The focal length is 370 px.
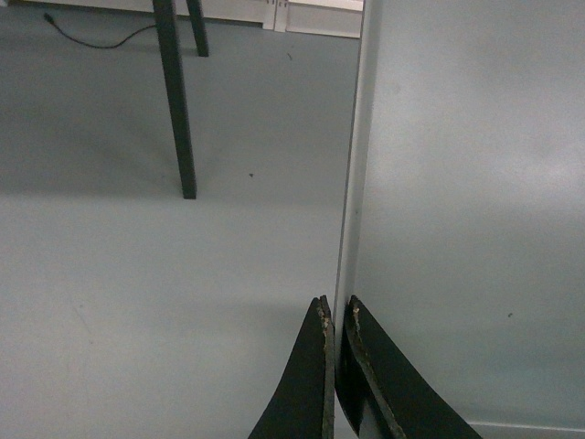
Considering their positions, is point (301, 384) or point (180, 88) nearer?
point (301, 384)

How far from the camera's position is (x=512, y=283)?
0.109 metres

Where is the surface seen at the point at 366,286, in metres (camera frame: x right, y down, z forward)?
(0.019, 0.017, 0.107)

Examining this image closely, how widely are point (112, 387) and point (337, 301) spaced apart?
89.2 centimetres

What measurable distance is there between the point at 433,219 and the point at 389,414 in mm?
59

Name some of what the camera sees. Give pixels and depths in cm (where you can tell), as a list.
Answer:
- grey floor [138,275]
- dark table leg [175,101]: 81.1 cm

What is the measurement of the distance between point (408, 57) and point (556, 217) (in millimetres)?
69

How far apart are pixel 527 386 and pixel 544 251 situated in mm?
43

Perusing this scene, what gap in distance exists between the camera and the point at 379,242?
10.7 centimetres

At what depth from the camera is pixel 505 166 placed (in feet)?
0.376

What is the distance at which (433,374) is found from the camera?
115mm

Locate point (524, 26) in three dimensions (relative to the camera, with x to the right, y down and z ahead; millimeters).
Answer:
(73, -66, 121)

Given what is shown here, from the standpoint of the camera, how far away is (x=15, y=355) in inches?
32.16

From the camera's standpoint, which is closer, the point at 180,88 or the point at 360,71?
the point at 360,71

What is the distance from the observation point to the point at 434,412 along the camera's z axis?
0.205 ft

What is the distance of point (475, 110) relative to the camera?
11.5 cm

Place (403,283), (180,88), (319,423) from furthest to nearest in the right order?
(180,88), (403,283), (319,423)

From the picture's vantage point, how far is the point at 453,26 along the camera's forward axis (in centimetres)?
11.8
